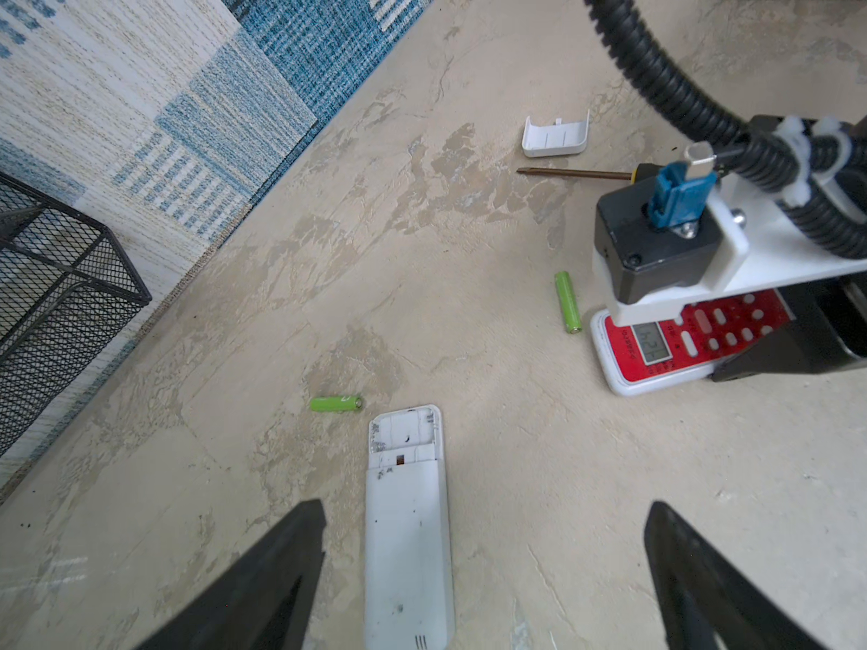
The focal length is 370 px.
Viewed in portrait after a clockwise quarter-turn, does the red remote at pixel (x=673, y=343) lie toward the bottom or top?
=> Bottom
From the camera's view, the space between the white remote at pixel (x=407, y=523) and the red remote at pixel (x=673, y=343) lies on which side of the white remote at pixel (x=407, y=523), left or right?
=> Right
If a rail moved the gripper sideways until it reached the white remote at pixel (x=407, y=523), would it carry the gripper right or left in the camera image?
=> Left
